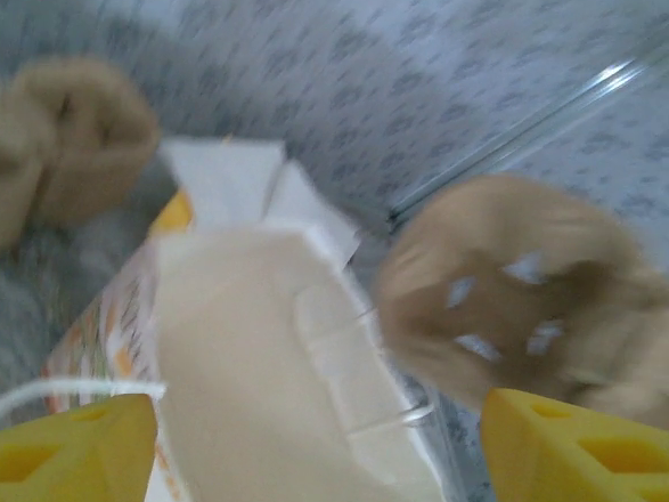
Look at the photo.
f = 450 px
> In which lateral direction, left or right, does the paper bag seen at <513, 286> sit relative to the gripper?
right
> Range to the paper bag seen at <513, 286> (m)?
~0.22 m
